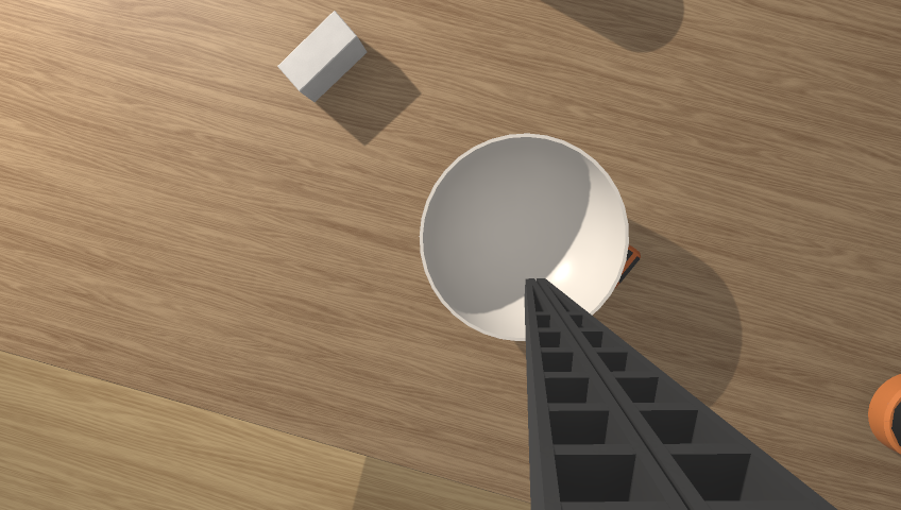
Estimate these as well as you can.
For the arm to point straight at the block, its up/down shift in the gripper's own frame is 11 centimetres up.
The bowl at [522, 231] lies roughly 31 centimetres from the fingertips.
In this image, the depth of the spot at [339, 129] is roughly 45 centimetres.
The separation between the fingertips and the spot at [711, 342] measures 41 centimetres.
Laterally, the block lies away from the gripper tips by 15 centimetres to the left.
